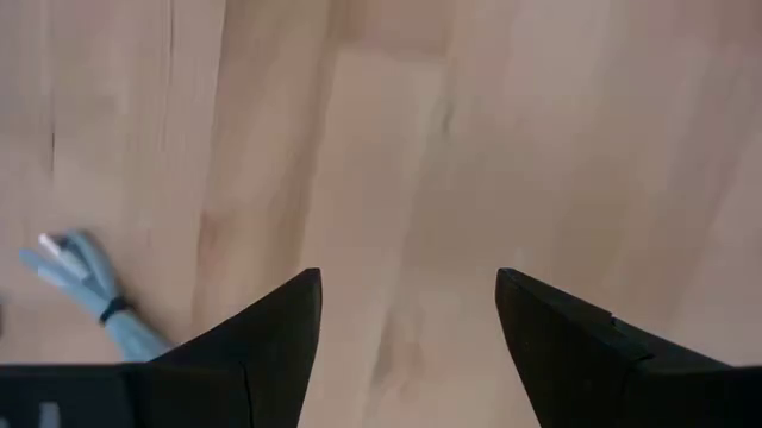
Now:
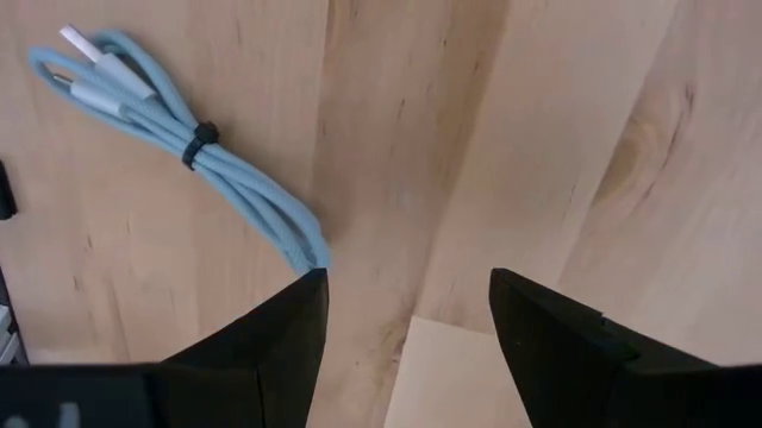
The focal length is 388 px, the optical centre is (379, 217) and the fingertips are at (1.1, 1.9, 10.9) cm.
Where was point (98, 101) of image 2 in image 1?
[53, 279]
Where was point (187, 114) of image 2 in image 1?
[110, 289]
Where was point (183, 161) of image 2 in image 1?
[100, 321]
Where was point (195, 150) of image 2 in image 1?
[109, 314]
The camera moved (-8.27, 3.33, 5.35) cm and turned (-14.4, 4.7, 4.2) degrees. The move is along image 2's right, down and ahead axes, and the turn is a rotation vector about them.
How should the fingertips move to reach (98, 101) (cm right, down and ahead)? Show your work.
Match in image 1: (53, 279)
Lens distortion: small
Without the rotation = (53, 279) rotated by (14.4, -4.7, -4.2) degrees = (3, 208)
Shift in y = 208 - 101 = 107 px
Pixels from centre = 208 - 217 = -9 px
Depth = (focal length · move down - pixels from centre · move ahead) / shift = (388 · 3.33 - (-9) · 5.35) / 107 = (1292.04 - (-48.15)) / 107 = 1340.19 / 107 = 12.5 cm
Right of the camera ≈ -9.2 cm
Down from the camera ≈ -3.8 cm
Offset = (right, down, depth) - fingertips = (-9.2, -3.8, 12.5) - (1.1, 1.9, 10.9) = (-10.3, -5.7, 1.6) cm
Between the fingers? no
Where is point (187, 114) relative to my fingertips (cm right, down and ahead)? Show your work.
Match in image 1: (110, 289)
Lens distortion: small
Without the rotation = (110, 289) rotated by (14.4, -4.7, -4.2) degrees = (69, 214)
Shift in x = 69 - 187 = -118 px
Pixels from centre = 69 - 379 = -310 px
Depth = (focal length · move right - pixels from centre · move ahead) / shift = (388 · (-8.27) - (-310) · 5.35) / (-118) = (-3208.76 - (-1658.5)) / (-118) = -1550.26 / (-118) = 13.1 cm
Right of the camera = (x - centre x) · depth / focal length = (187 - 379) · 13.1 / 388 = -6.5 cm
Down from the camera = (y - centre y) · depth / focal length = (114 - 217) · 13.1 / 388 = -3.5 cm
Offset = (right, down, depth) - fingertips = (-6.5, -3.5, 13.1) - (1.1, 1.9, 10.9) = (-7.6, -5.4, 2.2) cm
Between the fingers? no
